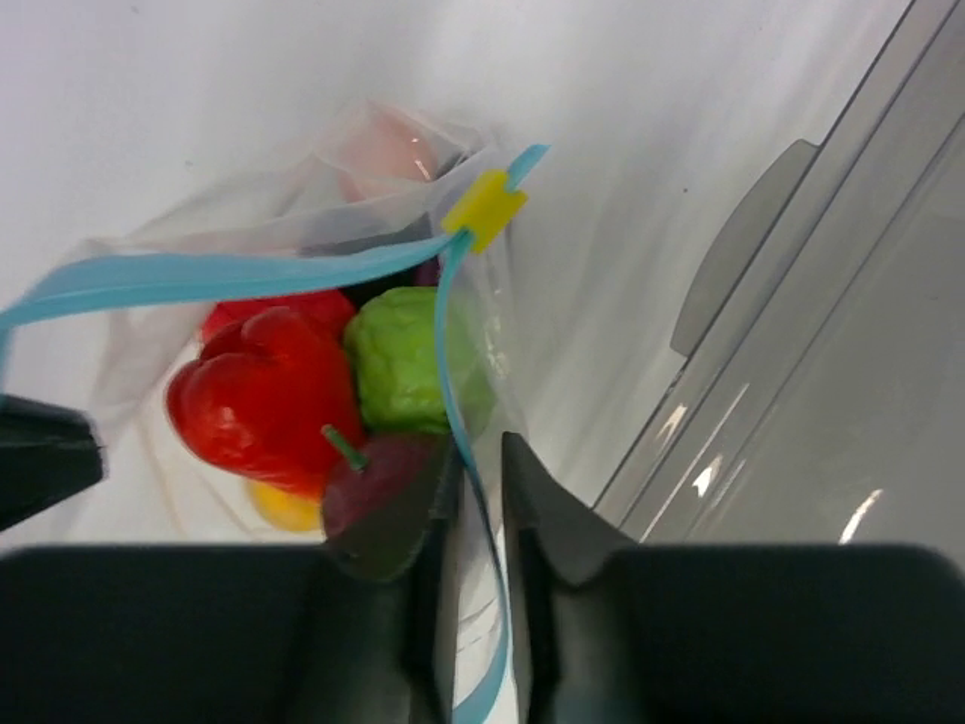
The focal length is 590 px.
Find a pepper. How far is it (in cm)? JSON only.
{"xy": [252, 403], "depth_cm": 19.1}
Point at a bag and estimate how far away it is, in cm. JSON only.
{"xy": [343, 207], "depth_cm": 34.0}
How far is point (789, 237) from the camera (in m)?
0.217
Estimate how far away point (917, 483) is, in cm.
29.1
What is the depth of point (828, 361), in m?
0.297
